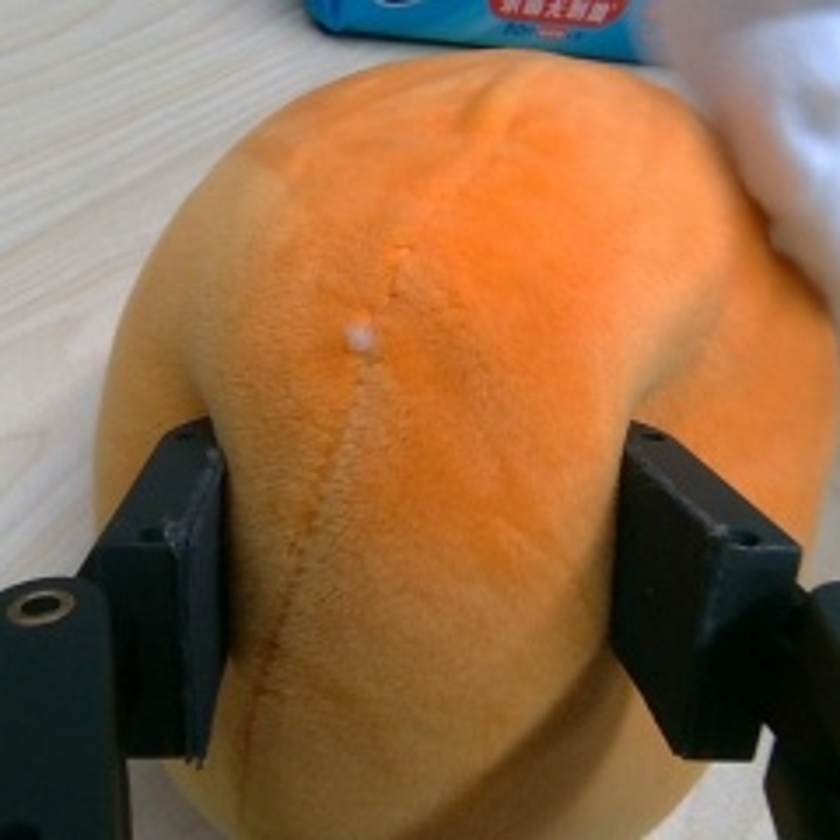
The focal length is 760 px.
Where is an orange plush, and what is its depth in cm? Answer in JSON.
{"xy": [463, 274], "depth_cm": 8.2}
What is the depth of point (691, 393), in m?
0.10
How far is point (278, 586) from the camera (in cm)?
8.1
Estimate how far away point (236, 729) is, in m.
0.09
